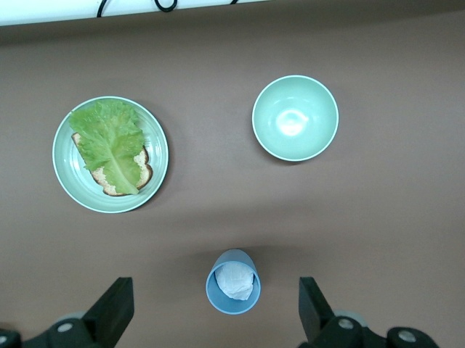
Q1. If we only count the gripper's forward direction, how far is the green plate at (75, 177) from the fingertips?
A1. 334 mm.

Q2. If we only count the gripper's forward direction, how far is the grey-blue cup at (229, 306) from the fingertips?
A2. 247 mm.

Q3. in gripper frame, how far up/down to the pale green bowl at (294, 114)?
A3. Up: 142 mm.

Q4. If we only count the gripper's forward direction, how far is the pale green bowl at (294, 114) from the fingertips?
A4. 334 mm.

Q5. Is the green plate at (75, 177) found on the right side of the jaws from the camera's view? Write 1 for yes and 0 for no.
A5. 0

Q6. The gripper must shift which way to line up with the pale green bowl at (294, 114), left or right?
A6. Right.

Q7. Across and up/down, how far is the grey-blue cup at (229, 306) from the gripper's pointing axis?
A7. Right: 3 mm and down: 156 mm.

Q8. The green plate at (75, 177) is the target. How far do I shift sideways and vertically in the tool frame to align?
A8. Left: 273 mm and up: 32 mm.

